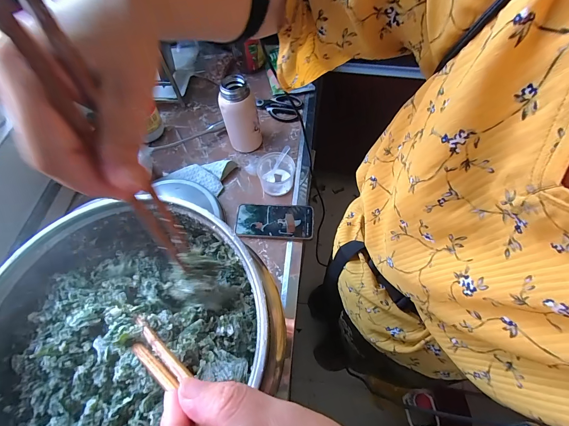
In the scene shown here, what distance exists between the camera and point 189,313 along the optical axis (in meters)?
0.260

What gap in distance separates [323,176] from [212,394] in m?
1.464

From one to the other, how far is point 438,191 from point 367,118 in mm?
1332

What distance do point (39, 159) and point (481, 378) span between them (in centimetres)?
37.2

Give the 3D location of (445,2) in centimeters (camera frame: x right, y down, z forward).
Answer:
(10.5, -13.8, 18.6)

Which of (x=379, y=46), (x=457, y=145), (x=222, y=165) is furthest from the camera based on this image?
(x=222, y=165)

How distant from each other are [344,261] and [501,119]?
29.4 centimetres

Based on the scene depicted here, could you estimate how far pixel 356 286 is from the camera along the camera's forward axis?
1.332ft

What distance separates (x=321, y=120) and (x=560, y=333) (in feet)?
4.409

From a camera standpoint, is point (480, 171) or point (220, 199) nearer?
point (480, 171)

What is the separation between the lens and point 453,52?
8.28 inches

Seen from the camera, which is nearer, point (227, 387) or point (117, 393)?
point (227, 387)

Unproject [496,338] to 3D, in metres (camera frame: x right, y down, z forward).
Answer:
(0.164, 0.098, 0.215)

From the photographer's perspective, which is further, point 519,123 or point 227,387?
point 519,123

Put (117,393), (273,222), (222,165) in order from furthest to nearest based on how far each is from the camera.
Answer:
(222,165)
(273,222)
(117,393)

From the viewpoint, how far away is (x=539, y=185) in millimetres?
158

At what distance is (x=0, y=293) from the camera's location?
24.1cm

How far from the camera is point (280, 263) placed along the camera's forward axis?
55.0 centimetres

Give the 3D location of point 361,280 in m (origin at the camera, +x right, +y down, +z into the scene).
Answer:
(0.111, 0.099, 0.402)

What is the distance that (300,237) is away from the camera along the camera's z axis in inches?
22.23

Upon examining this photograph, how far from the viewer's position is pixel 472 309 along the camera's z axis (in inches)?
8.88

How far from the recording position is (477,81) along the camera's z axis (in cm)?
16.4

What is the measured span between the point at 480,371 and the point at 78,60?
379 mm
